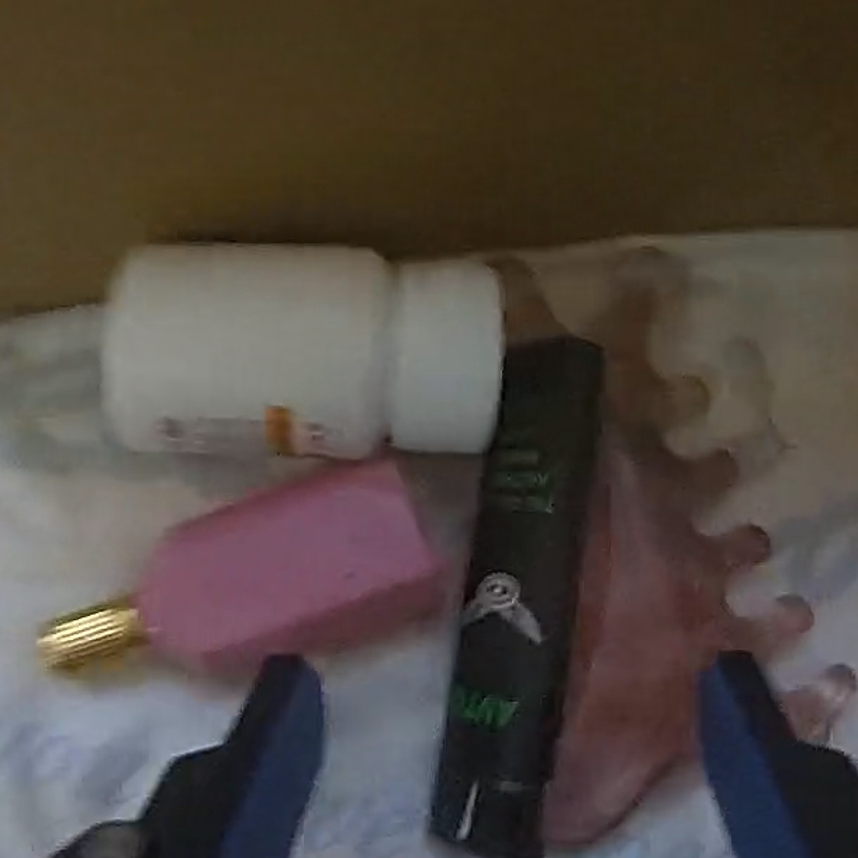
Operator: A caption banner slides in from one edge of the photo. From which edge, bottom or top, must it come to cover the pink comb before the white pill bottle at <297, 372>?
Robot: bottom
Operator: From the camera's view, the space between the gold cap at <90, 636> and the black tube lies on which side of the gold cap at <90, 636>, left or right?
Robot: right
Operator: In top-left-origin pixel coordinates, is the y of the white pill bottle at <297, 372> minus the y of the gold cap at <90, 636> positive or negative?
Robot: negative
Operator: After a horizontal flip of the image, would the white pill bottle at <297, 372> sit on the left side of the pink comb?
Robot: no
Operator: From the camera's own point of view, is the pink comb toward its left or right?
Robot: right
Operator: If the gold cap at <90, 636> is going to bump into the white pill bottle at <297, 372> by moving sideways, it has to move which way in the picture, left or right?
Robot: right
